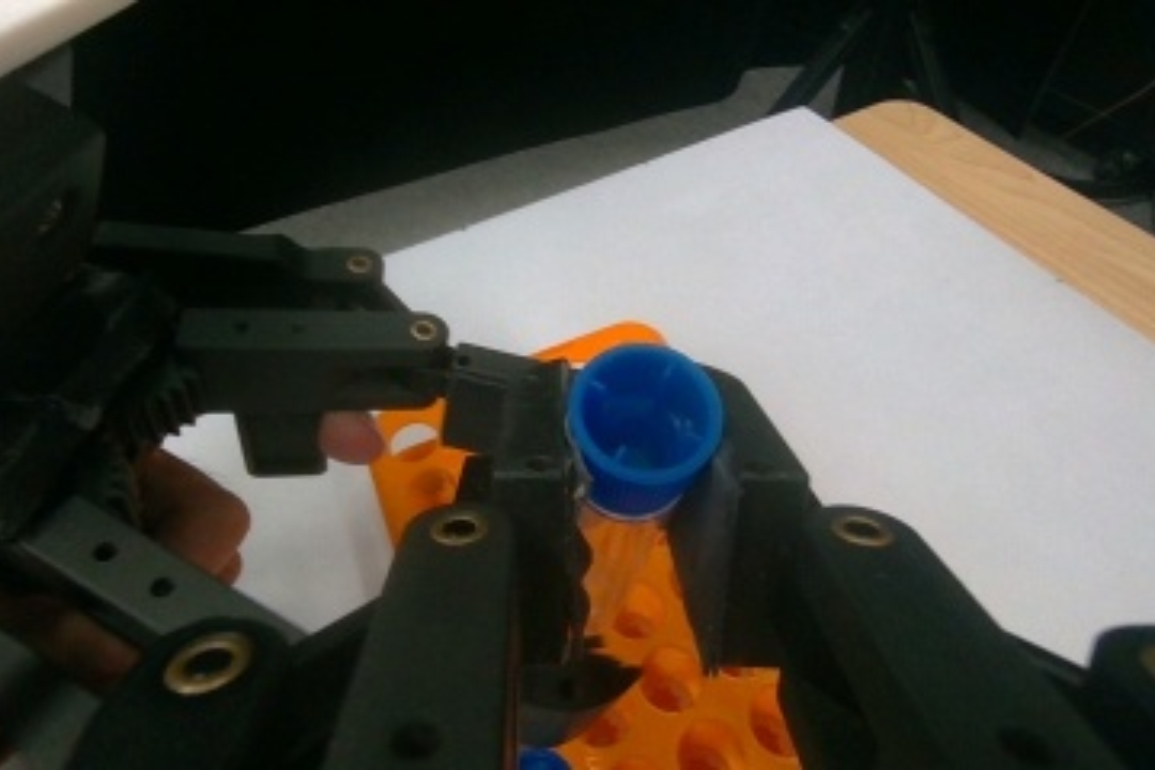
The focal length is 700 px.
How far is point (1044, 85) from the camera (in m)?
1.214
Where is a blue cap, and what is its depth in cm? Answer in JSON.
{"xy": [643, 418], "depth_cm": 9.4}
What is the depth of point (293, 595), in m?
0.276
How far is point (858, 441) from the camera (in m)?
0.302
